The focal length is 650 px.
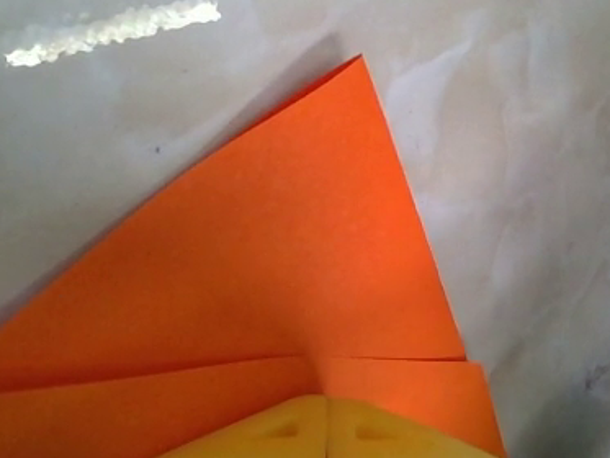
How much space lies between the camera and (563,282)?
14.0 cm

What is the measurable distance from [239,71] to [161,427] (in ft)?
0.140

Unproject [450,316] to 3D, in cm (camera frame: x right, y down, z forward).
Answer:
(2.6, 1.5, 11.3)

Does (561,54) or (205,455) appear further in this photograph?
(561,54)

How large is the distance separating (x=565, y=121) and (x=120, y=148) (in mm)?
93

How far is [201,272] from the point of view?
7.8 cm

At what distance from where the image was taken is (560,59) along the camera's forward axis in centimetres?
12.0

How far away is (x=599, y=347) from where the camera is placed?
161mm

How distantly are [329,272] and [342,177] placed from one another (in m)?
0.014

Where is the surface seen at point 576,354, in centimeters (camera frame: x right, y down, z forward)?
(6.5, 3.0, 15.3)

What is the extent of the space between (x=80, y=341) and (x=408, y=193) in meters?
0.052

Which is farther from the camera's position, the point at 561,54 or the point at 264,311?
the point at 561,54

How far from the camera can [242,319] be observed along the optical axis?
0.275ft

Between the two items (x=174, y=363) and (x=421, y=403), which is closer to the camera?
(x=174, y=363)

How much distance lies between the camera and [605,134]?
139 mm

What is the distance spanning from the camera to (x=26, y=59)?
5.9 centimetres

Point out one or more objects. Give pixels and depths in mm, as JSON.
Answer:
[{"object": "table", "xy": [113, 31], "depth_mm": 64}]

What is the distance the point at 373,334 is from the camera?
0.331 ft
